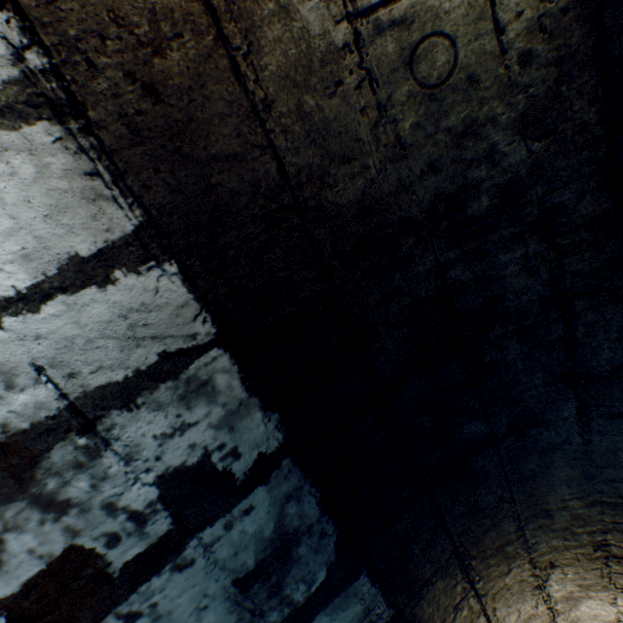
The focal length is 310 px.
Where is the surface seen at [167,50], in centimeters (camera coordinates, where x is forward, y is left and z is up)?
(65, 30, 55)

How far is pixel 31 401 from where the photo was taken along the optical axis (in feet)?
2.01

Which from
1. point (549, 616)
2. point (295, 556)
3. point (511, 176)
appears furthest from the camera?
point (549, 616)

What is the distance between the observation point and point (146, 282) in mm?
687

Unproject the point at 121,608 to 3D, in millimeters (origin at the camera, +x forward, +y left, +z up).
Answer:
(730, 446, -697)

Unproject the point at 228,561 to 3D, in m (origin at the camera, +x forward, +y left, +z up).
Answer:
(0.85, 0.23, -0.68)

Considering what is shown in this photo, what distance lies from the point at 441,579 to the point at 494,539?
0.31 m

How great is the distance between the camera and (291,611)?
0.96 meters

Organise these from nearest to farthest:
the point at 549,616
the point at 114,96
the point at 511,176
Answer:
the point at 114,96 < the point at 511,176 < the point at 549,616

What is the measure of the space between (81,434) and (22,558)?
26cm

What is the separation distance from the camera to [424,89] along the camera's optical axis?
0.82 m

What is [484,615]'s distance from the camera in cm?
149

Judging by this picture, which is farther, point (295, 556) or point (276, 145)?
point (295, 556)

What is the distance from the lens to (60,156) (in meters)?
0.60

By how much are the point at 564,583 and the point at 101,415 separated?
89.0 inches

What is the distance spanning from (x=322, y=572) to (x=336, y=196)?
117 cm

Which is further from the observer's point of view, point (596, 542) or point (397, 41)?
point (596, 542)

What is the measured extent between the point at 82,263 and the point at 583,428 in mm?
1692

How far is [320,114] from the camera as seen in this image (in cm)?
79

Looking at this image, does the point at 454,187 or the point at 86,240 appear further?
the point at 454,187

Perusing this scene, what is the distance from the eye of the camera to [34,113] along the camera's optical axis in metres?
0.57

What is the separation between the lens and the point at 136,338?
69cm

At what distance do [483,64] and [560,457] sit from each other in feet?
4.64
